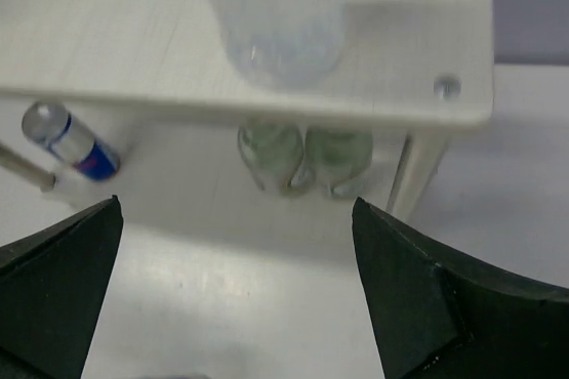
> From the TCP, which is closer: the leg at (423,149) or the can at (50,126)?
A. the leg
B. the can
A
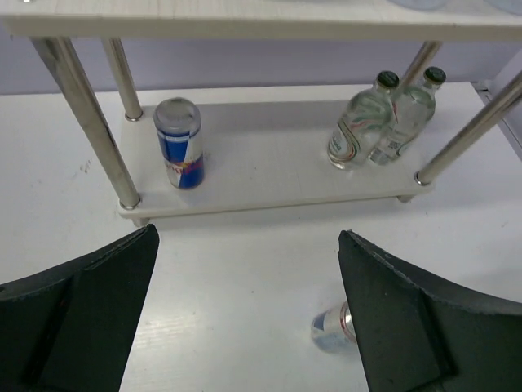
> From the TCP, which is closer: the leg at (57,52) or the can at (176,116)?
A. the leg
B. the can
A
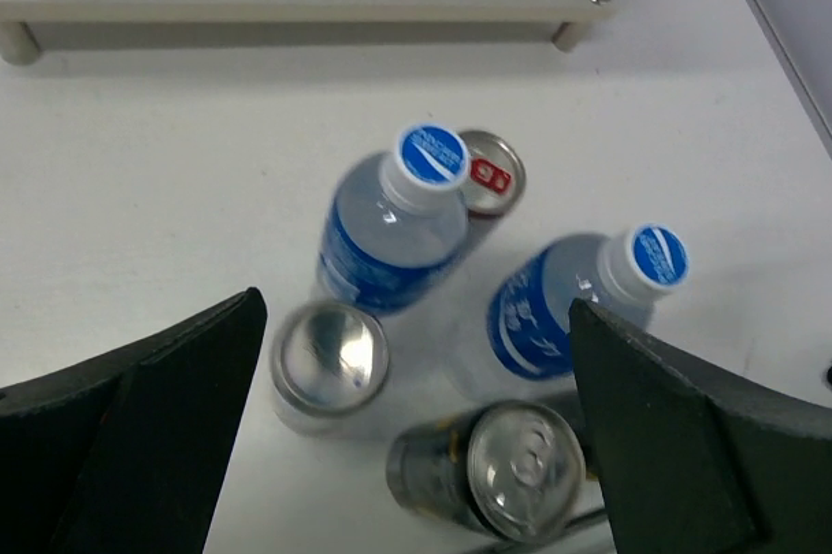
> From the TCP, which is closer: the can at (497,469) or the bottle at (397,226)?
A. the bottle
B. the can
A
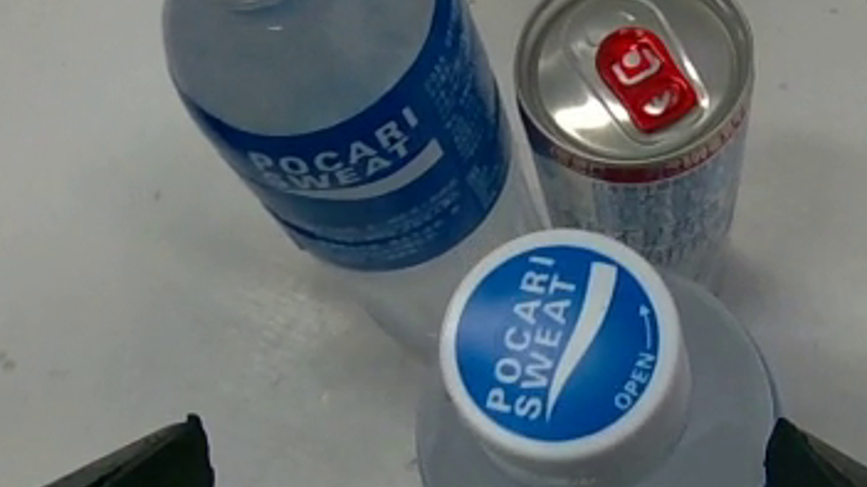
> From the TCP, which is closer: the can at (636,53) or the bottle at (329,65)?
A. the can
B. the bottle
B
